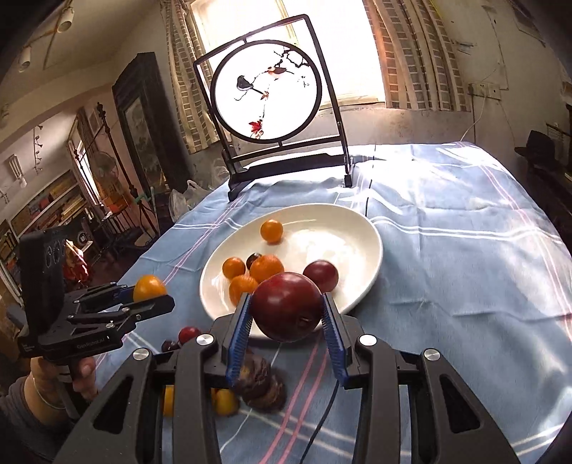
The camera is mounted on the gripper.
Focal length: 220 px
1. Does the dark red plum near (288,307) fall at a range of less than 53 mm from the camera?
no
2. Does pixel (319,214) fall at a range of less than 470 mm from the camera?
yes
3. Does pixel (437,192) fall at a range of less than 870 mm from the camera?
yes
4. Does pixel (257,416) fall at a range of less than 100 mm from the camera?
no
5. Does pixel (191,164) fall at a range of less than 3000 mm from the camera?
yes
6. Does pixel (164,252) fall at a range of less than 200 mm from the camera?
no
